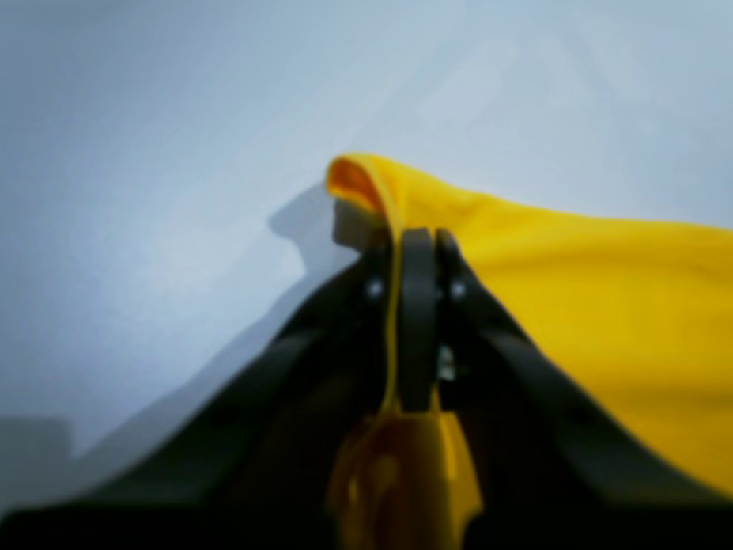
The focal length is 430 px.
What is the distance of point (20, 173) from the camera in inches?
4.78

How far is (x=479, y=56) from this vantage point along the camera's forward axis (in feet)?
0.493

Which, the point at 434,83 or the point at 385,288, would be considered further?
the point at 434,83

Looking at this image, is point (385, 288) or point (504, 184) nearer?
point (385, 288)

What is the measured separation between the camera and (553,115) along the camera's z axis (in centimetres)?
15.0

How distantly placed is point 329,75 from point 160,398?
0.107 metres

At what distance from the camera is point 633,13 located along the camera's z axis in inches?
6.55

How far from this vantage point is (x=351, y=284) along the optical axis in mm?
98

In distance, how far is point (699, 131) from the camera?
0.160 m

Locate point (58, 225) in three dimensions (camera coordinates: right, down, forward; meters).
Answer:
(-0.080, -0.013, 0.120)

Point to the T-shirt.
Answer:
(684, 304)

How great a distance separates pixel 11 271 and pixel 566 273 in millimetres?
154

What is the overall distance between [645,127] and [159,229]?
173mm

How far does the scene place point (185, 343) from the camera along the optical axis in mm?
119

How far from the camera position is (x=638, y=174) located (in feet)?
0.494

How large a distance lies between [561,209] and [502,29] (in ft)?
0.233

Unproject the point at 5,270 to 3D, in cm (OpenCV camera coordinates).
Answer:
(-9.0, -0.1, 11.6)
